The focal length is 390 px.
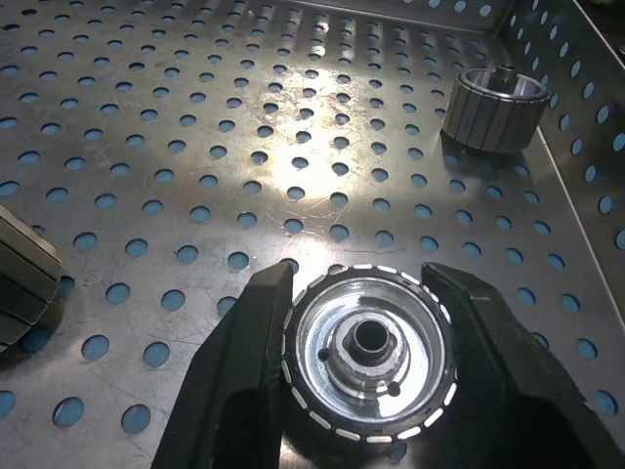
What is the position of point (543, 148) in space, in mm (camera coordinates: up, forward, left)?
(40, 164, -103)

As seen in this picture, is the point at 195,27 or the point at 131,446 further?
the point at 195,27

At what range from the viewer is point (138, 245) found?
0.375 feet

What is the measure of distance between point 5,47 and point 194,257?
140 mm

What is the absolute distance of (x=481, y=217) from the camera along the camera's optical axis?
0.14 metres

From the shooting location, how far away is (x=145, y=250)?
0.11 metres

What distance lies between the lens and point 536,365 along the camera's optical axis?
0.07 m

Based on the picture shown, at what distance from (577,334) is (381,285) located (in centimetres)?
6.6

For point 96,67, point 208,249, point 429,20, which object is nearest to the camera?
point 208,249

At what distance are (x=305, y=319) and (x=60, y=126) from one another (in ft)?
0.39

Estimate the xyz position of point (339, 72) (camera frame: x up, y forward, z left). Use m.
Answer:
(0.079, 0.181, -0.014)

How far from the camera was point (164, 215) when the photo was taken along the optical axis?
121mm

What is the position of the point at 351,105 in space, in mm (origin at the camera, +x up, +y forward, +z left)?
(59, 167, -18)

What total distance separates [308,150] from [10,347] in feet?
0.36

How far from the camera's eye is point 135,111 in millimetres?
147

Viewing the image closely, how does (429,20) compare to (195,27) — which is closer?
(195,27)

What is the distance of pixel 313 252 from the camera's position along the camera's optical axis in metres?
0.12

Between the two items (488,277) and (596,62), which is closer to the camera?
(488,277)

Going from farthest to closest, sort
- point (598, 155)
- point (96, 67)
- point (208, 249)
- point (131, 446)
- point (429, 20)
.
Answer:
point (429, 20), point (96, 67), point (598, 155), point (208, 249), point (131, 446)

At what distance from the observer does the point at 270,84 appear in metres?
0.17

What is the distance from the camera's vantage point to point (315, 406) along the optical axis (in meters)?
0.08

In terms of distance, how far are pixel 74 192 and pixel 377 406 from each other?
0.368 feet

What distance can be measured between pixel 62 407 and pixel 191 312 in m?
0.04
